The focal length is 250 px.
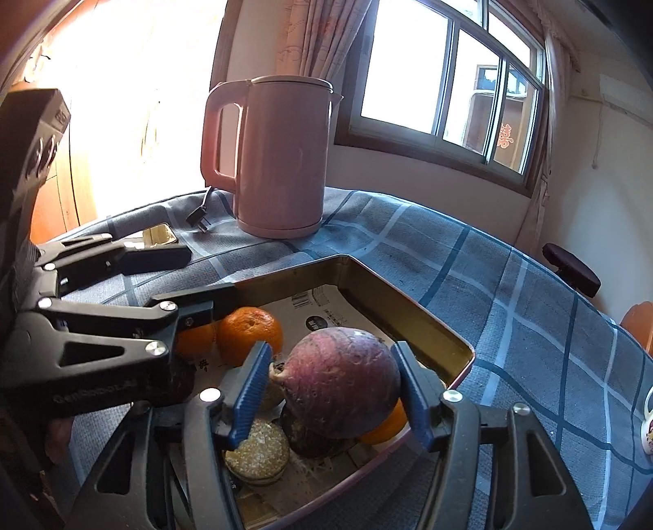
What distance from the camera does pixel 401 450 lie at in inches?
5.03

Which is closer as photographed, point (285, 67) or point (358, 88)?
point (285, 67)

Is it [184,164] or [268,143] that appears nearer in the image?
[268,143]

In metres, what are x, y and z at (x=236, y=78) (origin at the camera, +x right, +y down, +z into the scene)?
(-0.359, -0.786, 0.686)

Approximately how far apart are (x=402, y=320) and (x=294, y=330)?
0.090 meters

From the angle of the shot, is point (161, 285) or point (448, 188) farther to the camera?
point (448, 188)

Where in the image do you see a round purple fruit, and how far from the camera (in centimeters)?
(339, 383), 8.0 centimeters

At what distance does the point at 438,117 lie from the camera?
42.43 inches

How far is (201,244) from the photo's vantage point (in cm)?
29.7

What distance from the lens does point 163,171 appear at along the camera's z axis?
2.809 ft

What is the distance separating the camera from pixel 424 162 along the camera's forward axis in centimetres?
114.7

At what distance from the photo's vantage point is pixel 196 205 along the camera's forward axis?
14.11 inches

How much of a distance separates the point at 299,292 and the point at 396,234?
7.34 inches

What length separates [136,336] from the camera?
7.4 cm

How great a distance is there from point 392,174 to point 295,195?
0.983m

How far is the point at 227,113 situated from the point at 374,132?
67.7cm

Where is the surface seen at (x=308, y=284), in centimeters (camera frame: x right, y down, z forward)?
(-1.9, 0.3, 22.7)

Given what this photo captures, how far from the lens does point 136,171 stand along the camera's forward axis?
806 mm
